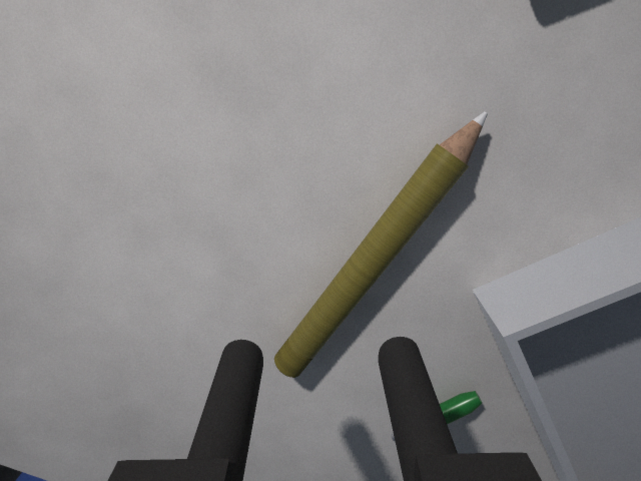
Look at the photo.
[request] Which of these two is further from the camera: the surface at (39, 178), the plug at (459, 406)?
[reply] The plug at (459, 406) is the farther one.
[request] What's the z-distance of the surface at (478, 258) from the camera, in cm?
[reply] 18.2cm from the camera.
[request] Tell me the distance from the viewpoint to the marker at (380, 247). Answer in cm.
[reply] About 16.5cm.
[request] For this image, is the camera closer to the surface at (405, 242) or not, when compared with the surface at (118, 442)? True or false?
[reply] true
[request] Where along the depth axis is the surface at (126, 233), counting from the camera, in cm?
[reply] It's 18.1cm away.
[request] Can you measure the surface at (126, 233) to the marker at (380, 247), in cm?
[reply] About 11.3cm.
